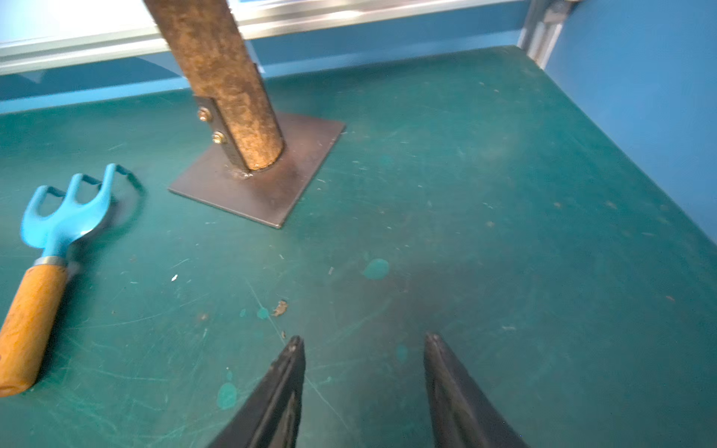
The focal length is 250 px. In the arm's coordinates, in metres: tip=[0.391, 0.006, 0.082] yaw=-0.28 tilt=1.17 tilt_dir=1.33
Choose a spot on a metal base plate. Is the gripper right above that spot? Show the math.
Metal base plate: at (263, 182)
Going straight down, the gripper lands at: (370, 383)
Offset right in the picture ≈ -0.102 m
Offset up in the picture ≈ 0.157 m
Picture right, in the arm's axes = (cos(yaw), sin(yaw)) = (cos(-0.28), sin(-0.28)) = (0.961, -0.276)
Picture up, in the arm's axes = (-sin(yaw), cos(yaw)) = (0.276, 0.961)
Move = offset right × picture right + offset up × picture up = -0.102 × (0.961, -0.276) + 0.157 × (0.276, 0.961) = (-0.055, 0.179) m
New position = tip + move = (0.391, 0.006) + (-0.055, 0.179) = (0.336, 0.185) m
Distance to move = √((-0.055)² + 0.179²) = 0.187 m
Lined up (within 0.02 m)? 0.187 ≥ 0.02, so no
